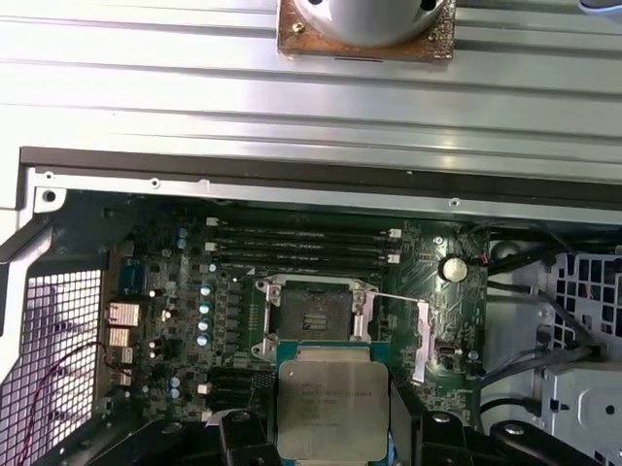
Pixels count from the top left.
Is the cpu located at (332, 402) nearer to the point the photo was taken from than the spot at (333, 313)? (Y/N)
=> Y
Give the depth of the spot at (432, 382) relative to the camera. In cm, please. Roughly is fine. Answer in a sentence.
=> The spot at (432, 382) is at a depth of 32 cm.
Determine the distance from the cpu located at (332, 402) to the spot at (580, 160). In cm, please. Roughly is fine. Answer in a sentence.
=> distance from the cpu located at (332, 402) to the spot at (580, 160) is roughly 34 cm
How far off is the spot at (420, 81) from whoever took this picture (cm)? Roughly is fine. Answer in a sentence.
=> The spot at (420, 81) is at a depth of 35 cm.
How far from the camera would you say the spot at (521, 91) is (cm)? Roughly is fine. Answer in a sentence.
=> The spot at (521, 91) is at a depth of 35 cm.
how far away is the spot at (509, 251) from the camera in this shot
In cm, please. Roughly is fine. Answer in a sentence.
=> The distance between the lens and the spot at (509, 251) is 34 cm.
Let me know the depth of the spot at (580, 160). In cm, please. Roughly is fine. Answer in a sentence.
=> The spot at (580, 160) is at a depth of 35 cm.
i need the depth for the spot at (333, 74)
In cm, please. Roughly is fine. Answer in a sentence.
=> Along the camera's viewing axis, the spot at (333, 74) is 35 cm out.
